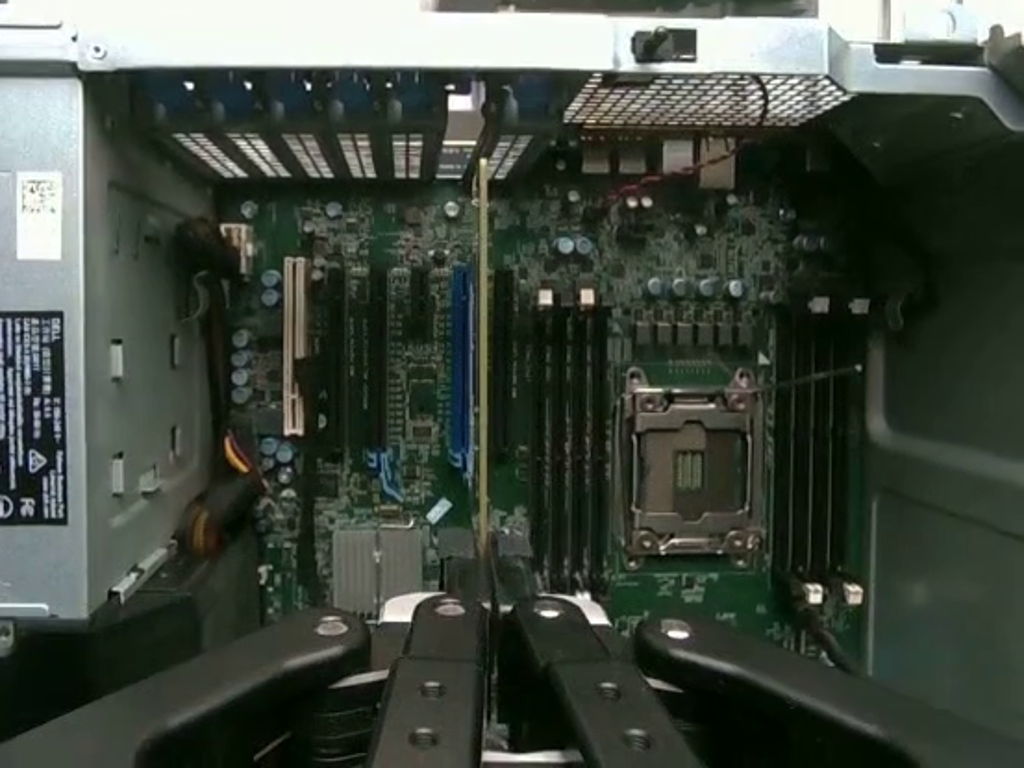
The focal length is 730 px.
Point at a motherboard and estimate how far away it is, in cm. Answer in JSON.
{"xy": [673, 458], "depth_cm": 36.6}
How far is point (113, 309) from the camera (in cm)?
24.2
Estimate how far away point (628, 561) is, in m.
0.369
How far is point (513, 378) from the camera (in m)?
0.366
